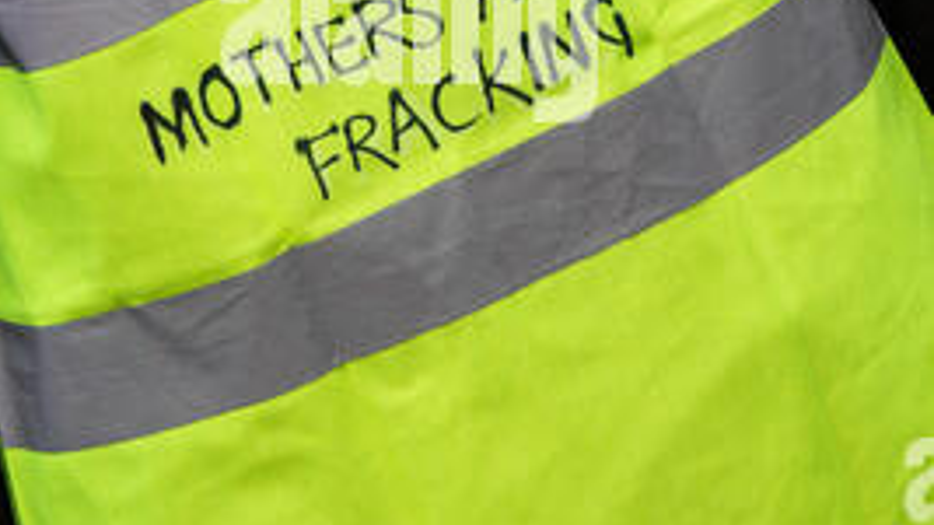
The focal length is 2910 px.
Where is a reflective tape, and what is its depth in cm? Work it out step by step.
Location: (442, 236)
Endpoints: (1, 439), (883, 40)
Size in the image = sqrt((883 - 1)^2 + (439 - 40)^2) = 968 px
Actual size: about 42.0 cm
Distance from the camera = focal length * actual size / size in the image = 2910 * 42.0 / 968 = 126.3 cm
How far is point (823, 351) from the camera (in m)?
1.29
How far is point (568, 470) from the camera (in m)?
1.26
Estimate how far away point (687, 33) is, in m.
1.29
